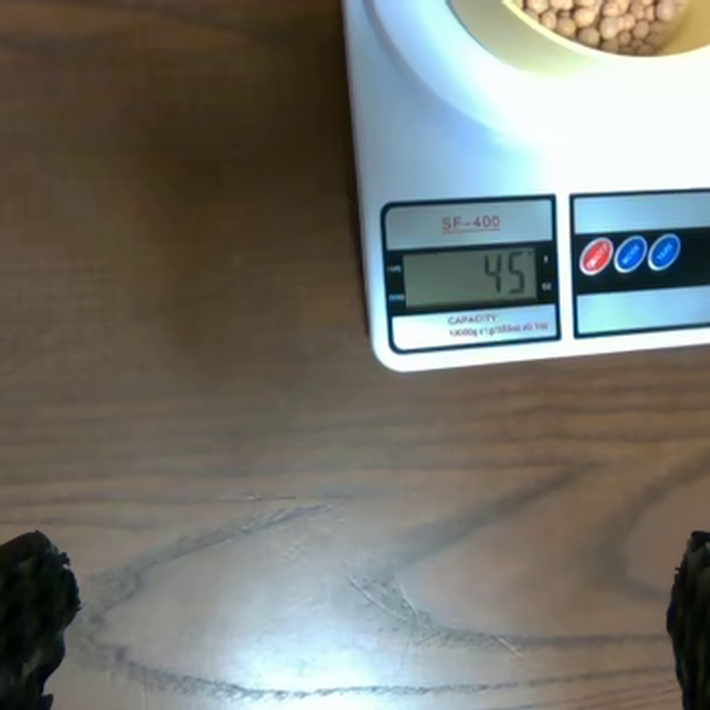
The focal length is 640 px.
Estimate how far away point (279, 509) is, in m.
0.246
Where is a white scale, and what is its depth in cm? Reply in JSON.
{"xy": [547, 180], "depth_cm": 24.1}
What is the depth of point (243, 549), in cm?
24.4
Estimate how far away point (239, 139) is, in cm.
24.5
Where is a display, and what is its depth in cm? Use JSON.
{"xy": [482, 275], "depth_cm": 24.1}
